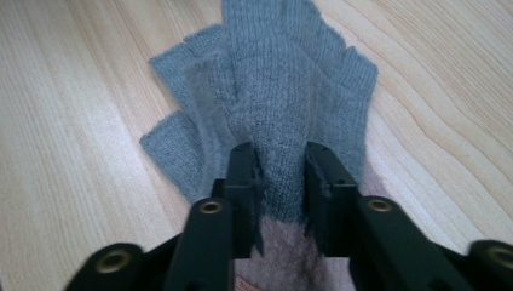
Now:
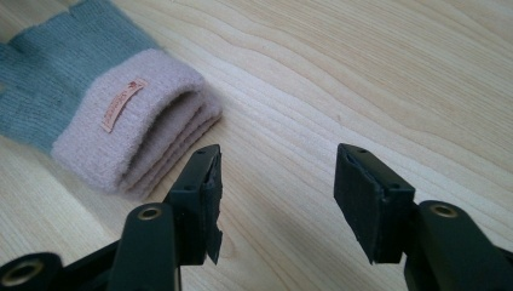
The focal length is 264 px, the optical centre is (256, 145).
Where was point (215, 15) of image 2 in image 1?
[412, 82]
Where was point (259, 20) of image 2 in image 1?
[467, 111]
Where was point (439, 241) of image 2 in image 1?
on the gripper
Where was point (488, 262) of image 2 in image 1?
on the gripper
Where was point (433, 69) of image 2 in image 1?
out of view
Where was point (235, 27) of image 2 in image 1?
[434, 110]
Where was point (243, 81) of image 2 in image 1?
[432, 198]
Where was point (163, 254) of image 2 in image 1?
on the gripper
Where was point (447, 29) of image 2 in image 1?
out of view
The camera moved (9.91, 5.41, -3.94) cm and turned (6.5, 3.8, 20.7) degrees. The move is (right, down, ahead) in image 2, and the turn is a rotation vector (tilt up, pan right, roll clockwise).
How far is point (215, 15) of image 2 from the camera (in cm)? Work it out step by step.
Same point in image 1: (412, 82)
Lens distortion: small
With the camera's turn undone = (412, 82) rotated by (-6.5, -3.8, -20.7) degrees = (361, 69)
Parallax in x = 361 - 215 = 146 px
Pixels from centre = 361 - 256 = 105 px
Depth = (focal length * move right - pixels from centre * move ahead) / parallax = (264 * 9.91 - 105 * (-3.94)) / 146 = (2616.24 - (-413.7)) / 146 = 3029.94 / 146 = 20.8 cm
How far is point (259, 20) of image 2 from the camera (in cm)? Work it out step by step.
Same point in image 1: (467, 111)
Lens distortion: small
With the camera's turn undone = (467, 111) rotated by (-6.5, -3.8, -20.7) degrees = (417, 77)
Parallax in x = 417 - 259 = 158 px
Pixels from centre = 417 - 256 = 161 px
Depth = (focal length * move right - pixels from centre * move ahead) / parallax = (264 * 9.91 - 161 * (-3.94)) / 158 = (2616.24 - (-634.34)) / 158 = 3250.58 / 158 = 20.6 cm
